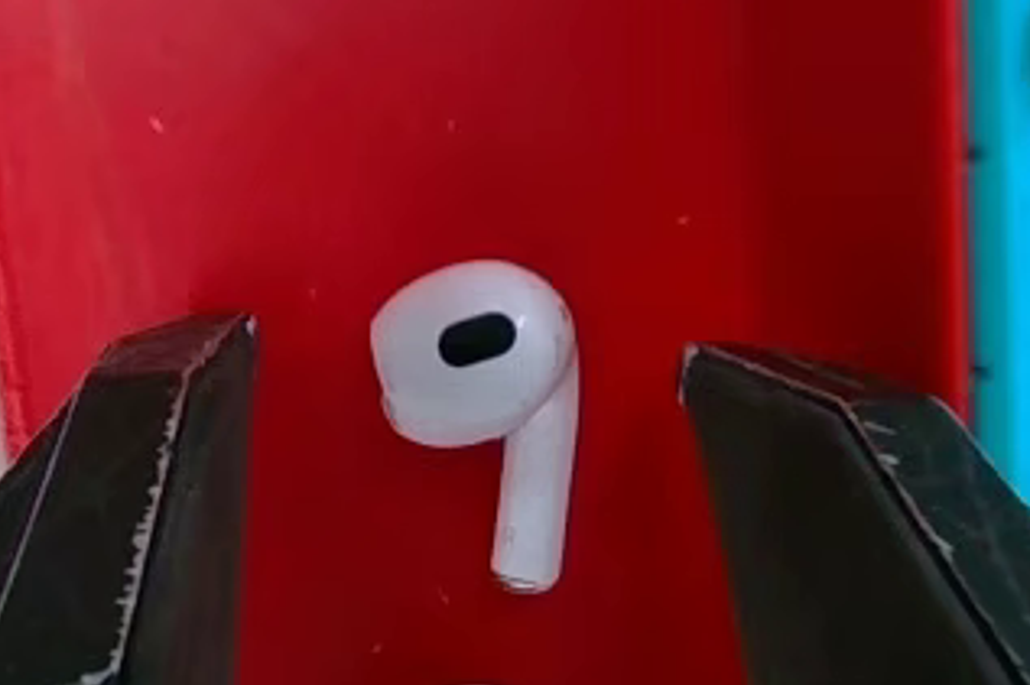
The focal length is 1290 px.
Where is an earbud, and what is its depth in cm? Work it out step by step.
Position in the image: (472, 345)
Edges: (394, 425), (576, 425)
Span in pixels = 576 - 394 = 182 px
Actual span: about 1.6 cm
Distance from the camera = focal length * actual span / span in pixels = 1290 * 1.6 / 182 = 11.3 cm
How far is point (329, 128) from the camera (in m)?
0.108
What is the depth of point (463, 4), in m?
0.109
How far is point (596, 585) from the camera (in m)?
0.115
